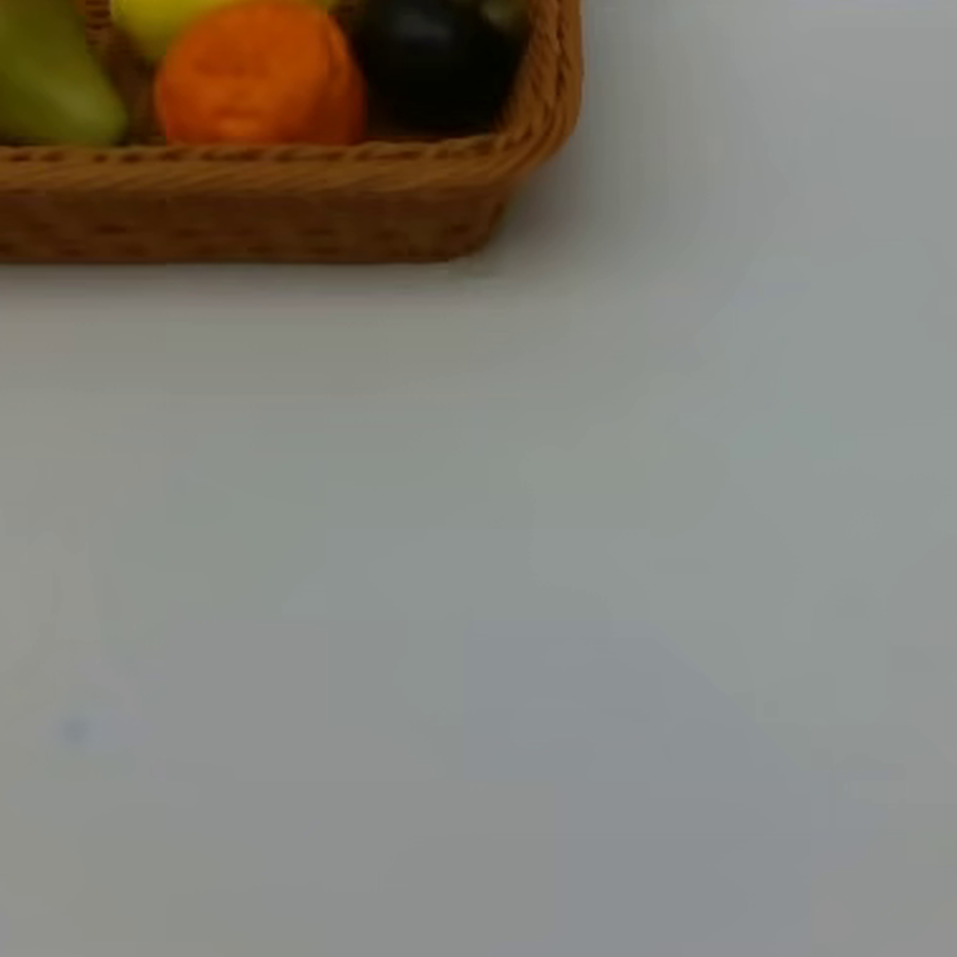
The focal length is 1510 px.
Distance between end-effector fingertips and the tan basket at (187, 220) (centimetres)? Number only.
43
